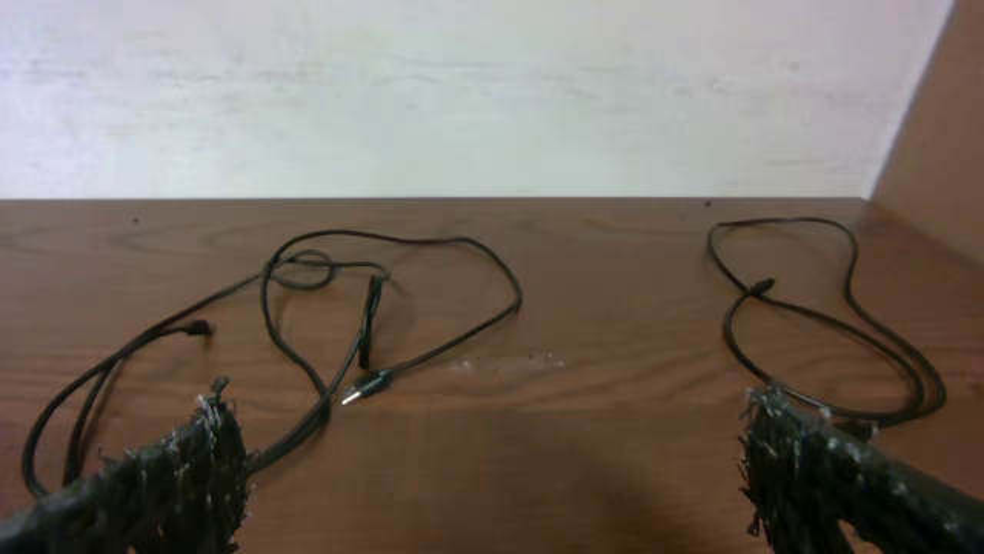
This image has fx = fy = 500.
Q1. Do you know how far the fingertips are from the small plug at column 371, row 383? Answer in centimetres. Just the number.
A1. 25.6

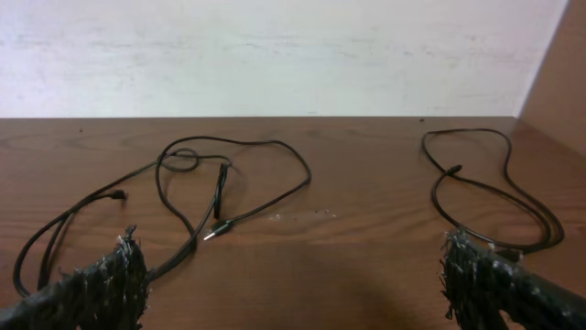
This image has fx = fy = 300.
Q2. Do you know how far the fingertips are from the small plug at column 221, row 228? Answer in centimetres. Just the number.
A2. 25.5

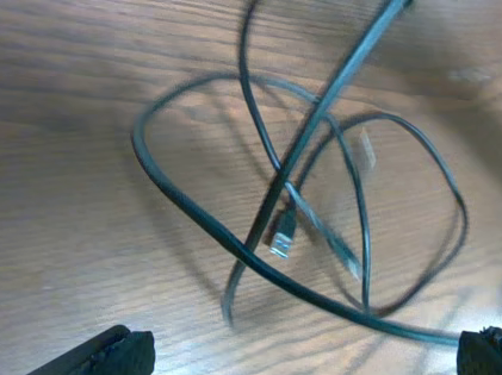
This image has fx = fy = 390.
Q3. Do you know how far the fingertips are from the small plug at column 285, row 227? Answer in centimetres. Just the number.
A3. 18.6

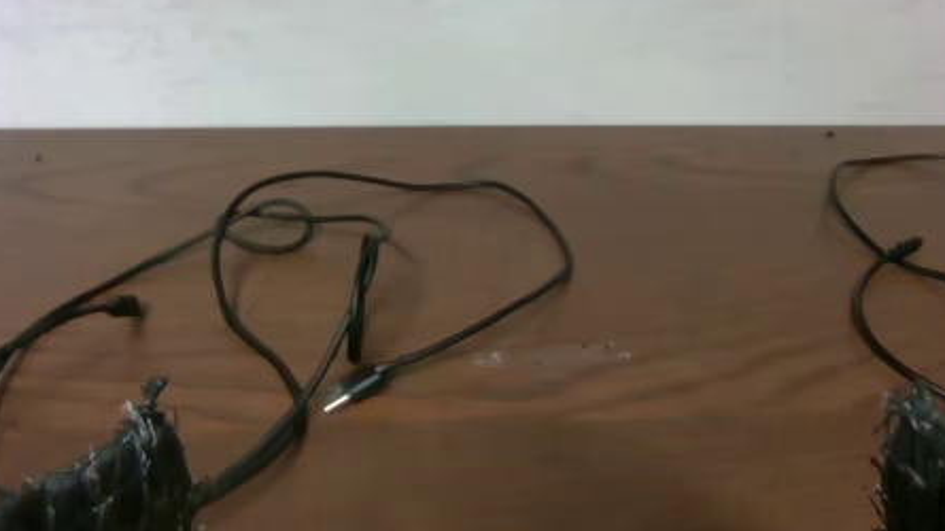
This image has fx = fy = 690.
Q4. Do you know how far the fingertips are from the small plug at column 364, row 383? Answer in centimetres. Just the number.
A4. 25.6

